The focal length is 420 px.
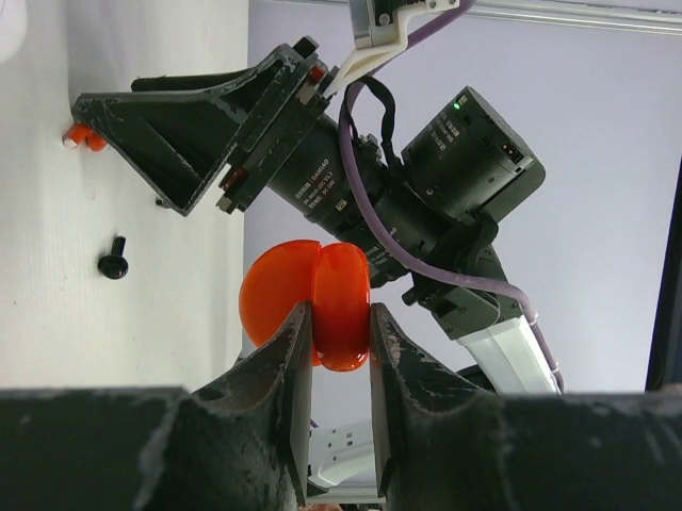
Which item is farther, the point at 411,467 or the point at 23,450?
the point at 411,467

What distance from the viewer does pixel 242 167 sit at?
22.0 centimetres

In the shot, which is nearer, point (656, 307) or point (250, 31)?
point (250, 31)

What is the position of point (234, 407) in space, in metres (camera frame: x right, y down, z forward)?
(-0.017, 0.023, 0.064)

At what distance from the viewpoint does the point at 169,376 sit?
0.39 meters

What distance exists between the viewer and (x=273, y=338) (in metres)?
0.11

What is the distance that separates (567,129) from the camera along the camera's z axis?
847 millimetres

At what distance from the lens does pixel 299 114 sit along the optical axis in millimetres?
205

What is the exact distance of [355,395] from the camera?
34.63 inches

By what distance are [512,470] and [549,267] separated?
37.14 inches

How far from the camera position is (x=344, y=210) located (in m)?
0.24

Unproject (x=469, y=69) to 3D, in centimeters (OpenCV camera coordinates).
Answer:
(24.1, -36.7, 81.8)

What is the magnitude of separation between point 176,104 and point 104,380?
17.8cm

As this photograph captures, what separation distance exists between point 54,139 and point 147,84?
82 mm

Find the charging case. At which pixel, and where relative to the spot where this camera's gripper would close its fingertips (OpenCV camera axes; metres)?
[343,301], offset (0.001, -0.004, -0.013)

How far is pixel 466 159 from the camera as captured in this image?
0.731 feet

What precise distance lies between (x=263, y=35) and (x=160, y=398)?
876mm

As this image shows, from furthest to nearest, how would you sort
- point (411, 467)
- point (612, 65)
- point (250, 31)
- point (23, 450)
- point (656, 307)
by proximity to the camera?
point (656, 307) > point (612, 65) > point (250, 31) > point (411, 467) > point (23, 450)
